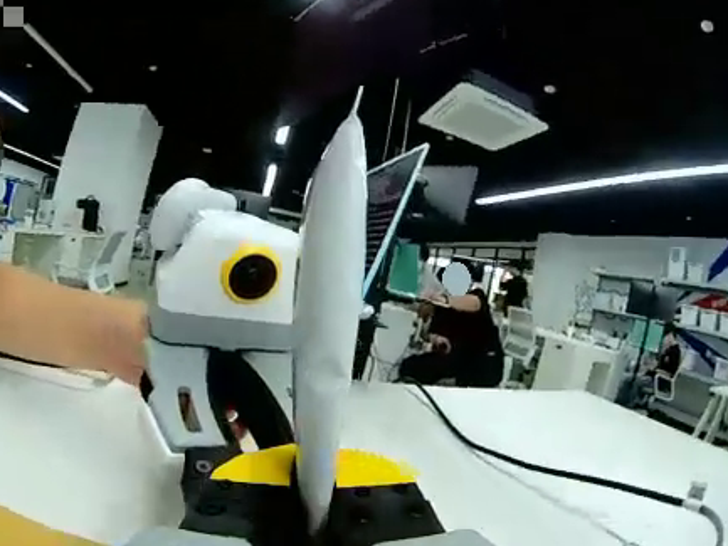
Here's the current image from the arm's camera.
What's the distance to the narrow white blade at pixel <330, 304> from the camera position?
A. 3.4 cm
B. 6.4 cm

B

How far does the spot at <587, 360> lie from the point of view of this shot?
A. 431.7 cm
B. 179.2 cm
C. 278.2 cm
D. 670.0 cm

C

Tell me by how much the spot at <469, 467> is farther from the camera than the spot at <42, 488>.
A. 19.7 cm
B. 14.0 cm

A

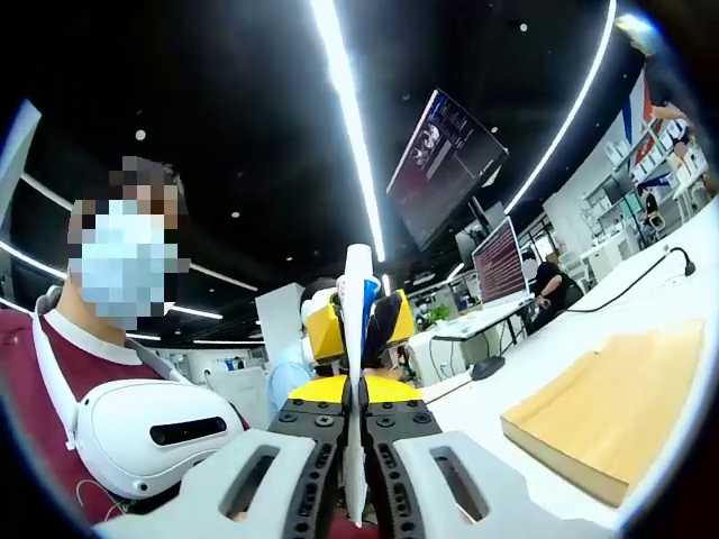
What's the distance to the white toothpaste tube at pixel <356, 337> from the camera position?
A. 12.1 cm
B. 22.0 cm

A

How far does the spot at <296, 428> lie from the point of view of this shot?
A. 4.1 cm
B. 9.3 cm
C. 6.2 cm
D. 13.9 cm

C

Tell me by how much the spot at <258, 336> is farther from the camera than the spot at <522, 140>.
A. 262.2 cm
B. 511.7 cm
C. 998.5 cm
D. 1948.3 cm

A

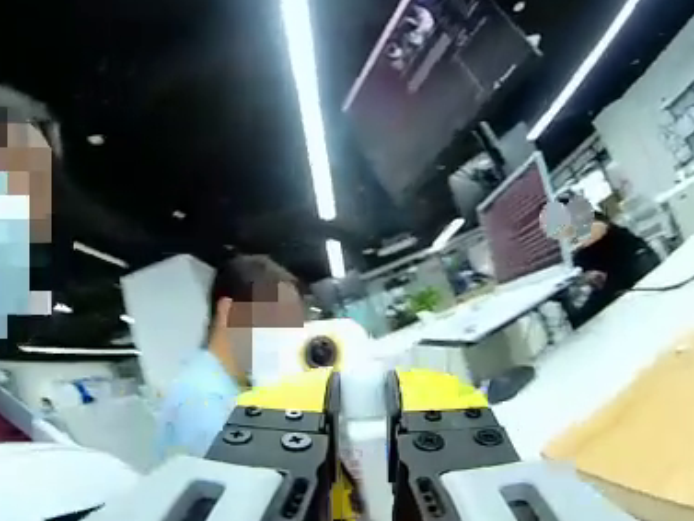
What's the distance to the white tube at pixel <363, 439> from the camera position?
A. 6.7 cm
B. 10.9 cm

B

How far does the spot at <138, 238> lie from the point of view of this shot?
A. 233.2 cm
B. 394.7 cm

B

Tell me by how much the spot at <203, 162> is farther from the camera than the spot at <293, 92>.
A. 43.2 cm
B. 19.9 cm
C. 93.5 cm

A

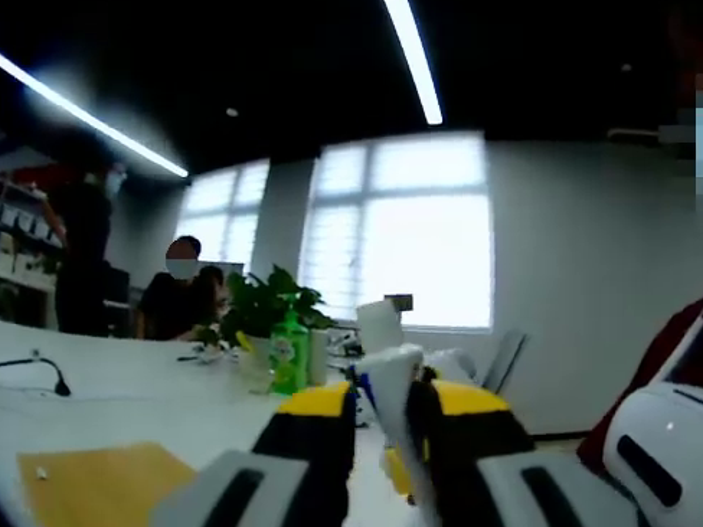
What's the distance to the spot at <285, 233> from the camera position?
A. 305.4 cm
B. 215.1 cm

A

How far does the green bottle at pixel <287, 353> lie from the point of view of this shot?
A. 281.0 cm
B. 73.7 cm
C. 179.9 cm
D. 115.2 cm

B

